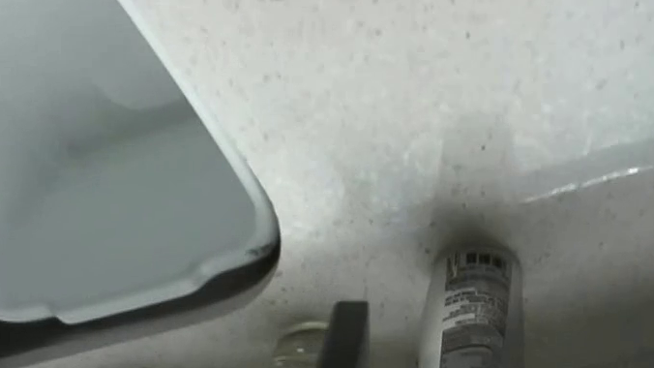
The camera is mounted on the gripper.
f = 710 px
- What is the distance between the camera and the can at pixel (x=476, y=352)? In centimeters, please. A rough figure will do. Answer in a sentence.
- The range from the camera to the can at pixel (x=476, y=352) is 36 cm.
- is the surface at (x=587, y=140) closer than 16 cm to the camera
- No.
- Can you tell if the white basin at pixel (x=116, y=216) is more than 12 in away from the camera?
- Yes.
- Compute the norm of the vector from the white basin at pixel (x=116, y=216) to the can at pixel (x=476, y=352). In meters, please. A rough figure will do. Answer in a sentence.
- The estimated distance from the can at pixel (x=476, y=352) to the white basin at pixel (x=116, y=216) is 0.36 m.
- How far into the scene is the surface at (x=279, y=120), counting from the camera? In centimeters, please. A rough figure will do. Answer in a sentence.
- The camera is separated from the surface at (x=279, y=120) by 40 cm.
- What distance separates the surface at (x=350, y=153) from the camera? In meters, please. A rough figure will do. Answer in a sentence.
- Relative to the camera, the surface at (x=350, y=153) sits at a depth of 0.41 m.
